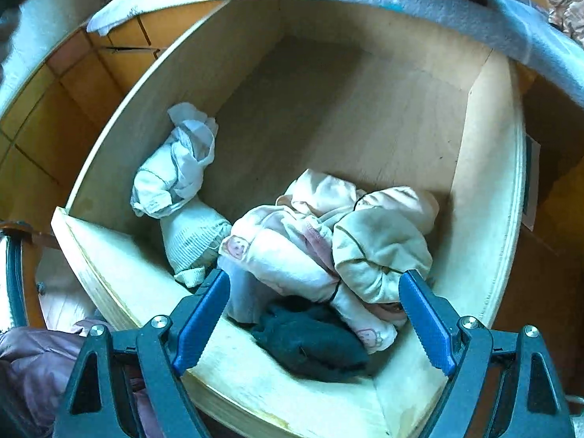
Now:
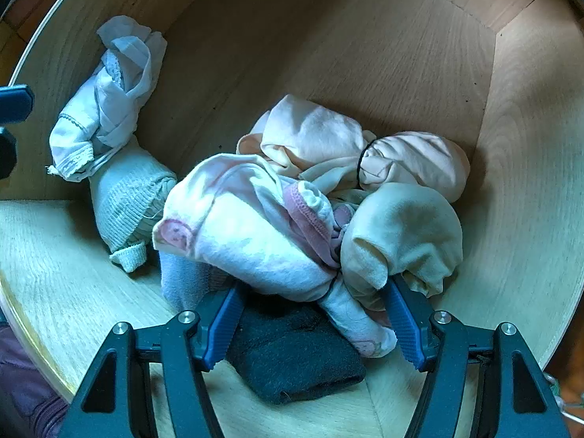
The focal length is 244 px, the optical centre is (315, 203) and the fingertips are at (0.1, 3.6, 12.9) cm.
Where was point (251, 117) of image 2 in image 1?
[284, 185]
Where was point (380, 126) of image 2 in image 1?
[372, 187]
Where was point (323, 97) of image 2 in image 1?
[332, 169]
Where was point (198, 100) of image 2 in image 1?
[247, 170]
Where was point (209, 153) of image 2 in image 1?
[256, 204]
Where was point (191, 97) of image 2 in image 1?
[242, 168]
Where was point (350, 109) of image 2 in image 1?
[351, 177]
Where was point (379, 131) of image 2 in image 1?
[370, 189]
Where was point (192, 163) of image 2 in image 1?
[245, 212]
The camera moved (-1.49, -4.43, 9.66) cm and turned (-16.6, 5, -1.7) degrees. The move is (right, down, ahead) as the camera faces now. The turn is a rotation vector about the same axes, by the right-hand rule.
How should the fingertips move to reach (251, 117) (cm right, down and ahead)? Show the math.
Match in image 1: (284, 185)
Lens distortion: too large to triangulate
Depth ≈ 17.2 cm
Right of the camera ≈ -4.8 cm
Down from the camera ≈ -6.5 cm
From the fingertips = (right, down, depth) − fingertips = (-4.8, -6.5, 17.2) − (0.1, 3.6, 12.9) = (-4.9, -10.1, 4.3) cm
Would the fingertips close on that exact spot? no
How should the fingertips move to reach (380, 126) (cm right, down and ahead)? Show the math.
Match in image 1: (372, 187)
Lens distortion: too large to triangulate
Depth ≈ 18.0 cm
Right of the camera ≈ 5.1 cm
Down from the camera ≈ -6.0 cm
From the fingertips = (right, down, depth) − fingertips = (5.1, -6.0, 18.0) − (0.1, 3.6, 12.9) = (5.0, -9.6, 5.1) cm
Would the fingertips close on that exact spot? no
